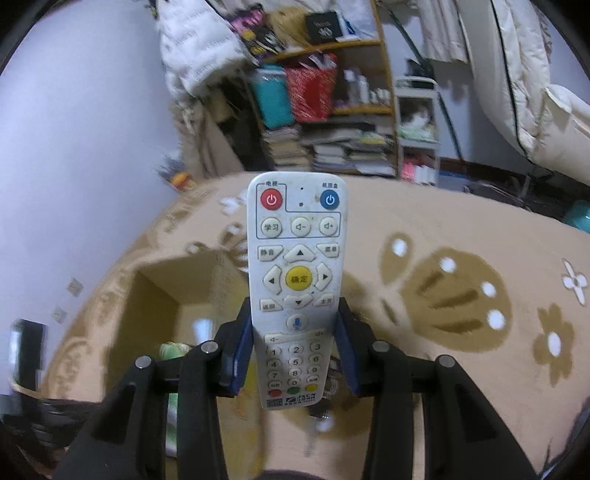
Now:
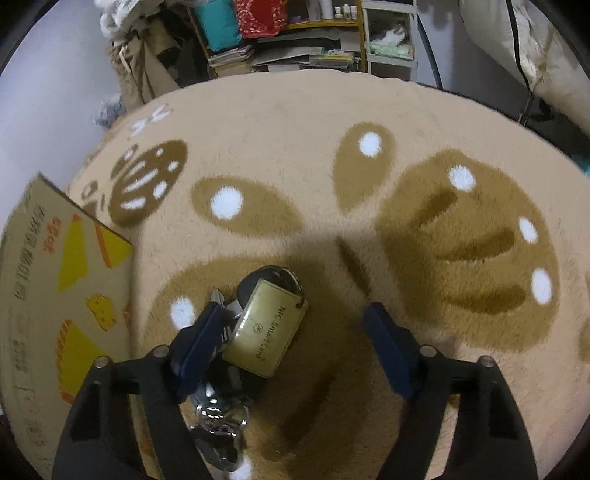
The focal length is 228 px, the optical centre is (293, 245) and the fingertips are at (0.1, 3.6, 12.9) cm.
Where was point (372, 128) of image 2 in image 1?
[401, 236]
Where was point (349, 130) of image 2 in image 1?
[387, 237]
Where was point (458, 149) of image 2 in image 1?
[449, 246]
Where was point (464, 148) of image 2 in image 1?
[454, 244]
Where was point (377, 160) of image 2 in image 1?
[402, 257]
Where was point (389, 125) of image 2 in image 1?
[410, 234]
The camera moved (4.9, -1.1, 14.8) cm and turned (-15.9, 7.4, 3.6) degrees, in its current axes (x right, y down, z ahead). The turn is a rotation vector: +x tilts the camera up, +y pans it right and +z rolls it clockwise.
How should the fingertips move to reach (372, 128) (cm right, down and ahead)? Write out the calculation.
In image 1: (401, 236)
Lens distortion: too large to triangulate
Depth by eye ≈ 16.9 cm
Right of the camera ≈ 6.8 cm
Down from the camera ≈ -10.0 cm
Offset = (right, down, depth) - fingertips = (6.8, -10.0, 16.9) - (0.1, 3.6, 12.9) = (6.7, -13.6, 4.0) cm
Between the fingers? no
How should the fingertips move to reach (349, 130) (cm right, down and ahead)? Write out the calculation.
In image 1: (387, 237)
Lens distortion: too large to triangulate
Depth by eye ≈ 17.1 cm
Right of the camera ≈ 4.6 cm
Down from the camera ≈ -9.7 cm
Offset = (right, down, depth) - fingertips = (4.6, -9.7, 17.1) - (0.1, 3.6, 12.9) = (4.5, -13.3, 4.2) cm
Between the fingers? no
